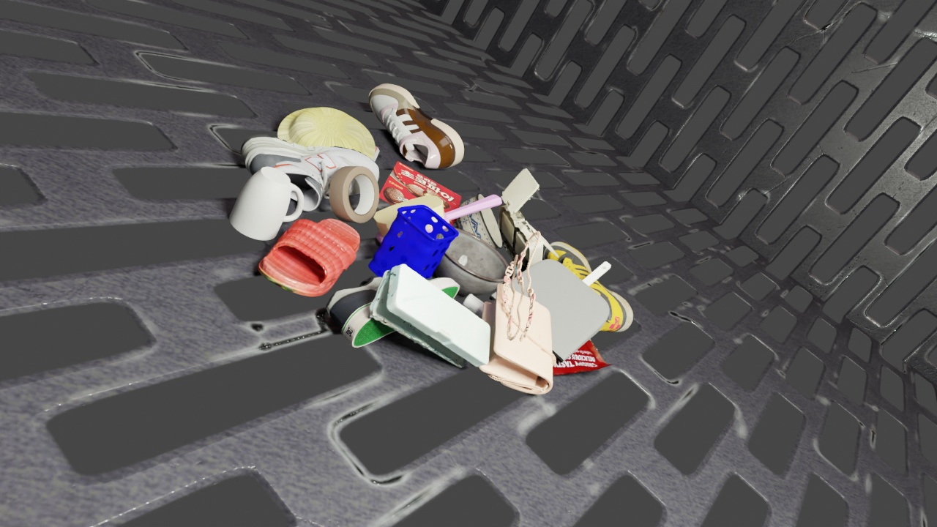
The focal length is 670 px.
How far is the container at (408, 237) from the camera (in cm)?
105.6
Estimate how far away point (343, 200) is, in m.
1.099
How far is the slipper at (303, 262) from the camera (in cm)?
98.1
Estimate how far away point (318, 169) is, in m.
1.080
